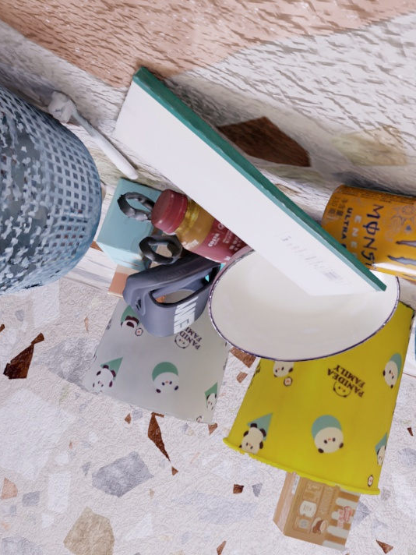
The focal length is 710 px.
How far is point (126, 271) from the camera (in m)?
1.030
